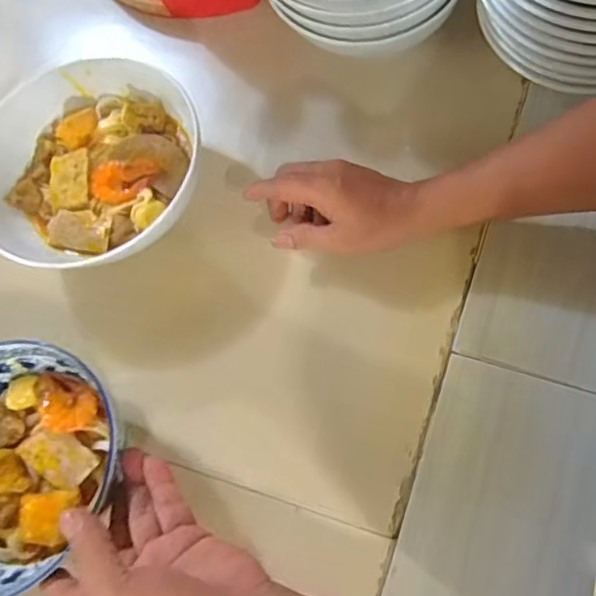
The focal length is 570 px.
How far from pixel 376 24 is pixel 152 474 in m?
0.397

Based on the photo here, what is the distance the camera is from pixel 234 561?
394 millimetres

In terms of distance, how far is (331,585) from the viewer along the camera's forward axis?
0.458m

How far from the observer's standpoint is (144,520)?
439 millimetres

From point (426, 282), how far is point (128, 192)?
27.2cm

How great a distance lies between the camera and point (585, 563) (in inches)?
15.94

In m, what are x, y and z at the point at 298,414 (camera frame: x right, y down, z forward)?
(0.010, 0.094, 0.499)

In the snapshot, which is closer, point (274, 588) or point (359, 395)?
point (274, 588)

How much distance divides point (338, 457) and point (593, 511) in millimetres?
204

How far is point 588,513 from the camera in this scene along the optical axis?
0.416m

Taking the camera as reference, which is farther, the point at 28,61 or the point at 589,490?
the point at 28,61

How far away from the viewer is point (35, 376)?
0.517m

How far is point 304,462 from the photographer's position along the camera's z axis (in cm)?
48.6

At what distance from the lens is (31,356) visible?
506 millimetres

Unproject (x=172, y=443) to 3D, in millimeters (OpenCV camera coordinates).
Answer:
(-88, 114, 513)

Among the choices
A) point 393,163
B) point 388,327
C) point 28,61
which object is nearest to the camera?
point 388,327

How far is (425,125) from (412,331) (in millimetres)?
217

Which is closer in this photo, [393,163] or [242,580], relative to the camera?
[242,580]

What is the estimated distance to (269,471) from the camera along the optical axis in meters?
0.490

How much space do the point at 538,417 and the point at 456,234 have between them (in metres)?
0.170

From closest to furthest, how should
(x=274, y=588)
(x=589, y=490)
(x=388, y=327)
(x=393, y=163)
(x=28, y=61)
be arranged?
(x=274, y=588)
(x=589, y=490)
(x=388, y=327)
(x=393, y=163)
(x=28, y=61)

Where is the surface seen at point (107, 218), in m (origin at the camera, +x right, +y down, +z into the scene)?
(-0.150, -0.073, 0.545)

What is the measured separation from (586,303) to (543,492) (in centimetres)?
15.7
